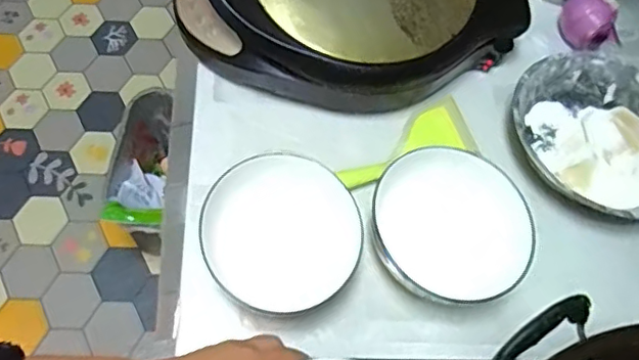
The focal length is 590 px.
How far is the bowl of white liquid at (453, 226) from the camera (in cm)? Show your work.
Edge pixels: (372, 226), (535, 226)
Actual size ≈ 15.2 cm
Size in the image = 535 - 372 = 163 px
Depth = focal length * actual size / size in the image = 590 * 15.2 / 163 = 55.0 cm
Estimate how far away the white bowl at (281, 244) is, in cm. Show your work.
Edge pixels: (198, 233), (363, 233)
Actual size ≈ 15.6 cm
Size in the image = 363 - 198 = 165 px
Depth = focal length * actual size / size in the image = 590 * 15.6 / 165 = 55.8 cm
